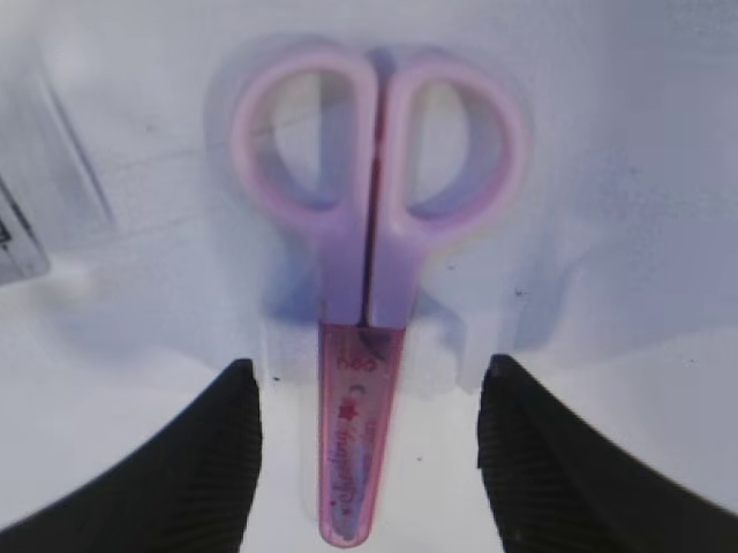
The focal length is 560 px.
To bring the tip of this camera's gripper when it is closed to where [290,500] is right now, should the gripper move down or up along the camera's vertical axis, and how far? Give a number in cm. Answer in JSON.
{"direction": "down", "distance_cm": 3.9}

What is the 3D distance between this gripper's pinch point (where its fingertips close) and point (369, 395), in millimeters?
7

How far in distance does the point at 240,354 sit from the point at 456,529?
7.6cm

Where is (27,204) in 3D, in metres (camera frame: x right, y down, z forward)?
(-0.069, -0.010, 0.114)

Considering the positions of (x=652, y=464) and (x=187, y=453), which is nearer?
(x=187, y=453)

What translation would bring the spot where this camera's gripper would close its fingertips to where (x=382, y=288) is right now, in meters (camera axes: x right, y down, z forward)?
(0.003, -0.019, -0.008)

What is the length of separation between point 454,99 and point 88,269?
83 millimetres

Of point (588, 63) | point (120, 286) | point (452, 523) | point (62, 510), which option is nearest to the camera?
point (62, 510)

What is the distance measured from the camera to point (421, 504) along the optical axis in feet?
0.483

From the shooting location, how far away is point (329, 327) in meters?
0.117

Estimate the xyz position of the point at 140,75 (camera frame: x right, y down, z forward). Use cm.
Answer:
(-4.2, -3.2, 10.3)

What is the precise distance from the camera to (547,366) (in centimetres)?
12.8

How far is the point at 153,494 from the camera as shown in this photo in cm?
7.0

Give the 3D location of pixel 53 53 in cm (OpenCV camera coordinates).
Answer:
(-5.7, -3.6, 10.2)

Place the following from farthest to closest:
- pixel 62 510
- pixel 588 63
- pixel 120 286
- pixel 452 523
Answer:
pixel 452 523 > pixel 120 286 > pixel 588 63 > pixel 62 510

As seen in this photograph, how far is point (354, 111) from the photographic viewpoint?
0.337 feet

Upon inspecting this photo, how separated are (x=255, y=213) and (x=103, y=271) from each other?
1.42 inches

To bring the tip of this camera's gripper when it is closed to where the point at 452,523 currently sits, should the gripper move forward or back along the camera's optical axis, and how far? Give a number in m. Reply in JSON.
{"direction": "forward", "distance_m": 0.029}

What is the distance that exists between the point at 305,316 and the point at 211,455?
43 mm

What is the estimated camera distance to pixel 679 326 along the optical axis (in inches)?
4.82

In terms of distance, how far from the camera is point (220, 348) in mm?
128

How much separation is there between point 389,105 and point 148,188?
50 millimetres

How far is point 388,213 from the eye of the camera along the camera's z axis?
0.108 m

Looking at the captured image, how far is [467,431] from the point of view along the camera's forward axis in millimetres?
137

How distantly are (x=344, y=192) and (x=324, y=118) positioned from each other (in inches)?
0.57

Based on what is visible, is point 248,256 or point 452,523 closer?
point 248,256
